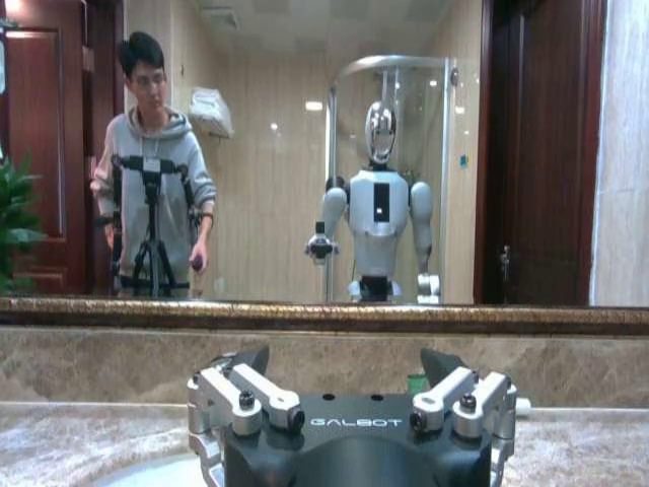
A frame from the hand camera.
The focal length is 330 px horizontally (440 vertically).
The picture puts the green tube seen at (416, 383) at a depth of 13.5in.
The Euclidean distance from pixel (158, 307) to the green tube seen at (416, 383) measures 11.8in.
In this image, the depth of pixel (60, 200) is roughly 72.8in.
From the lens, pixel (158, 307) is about 15.5in away.
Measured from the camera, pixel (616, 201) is 24.0in away.
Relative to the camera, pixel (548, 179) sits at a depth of 32.9in.
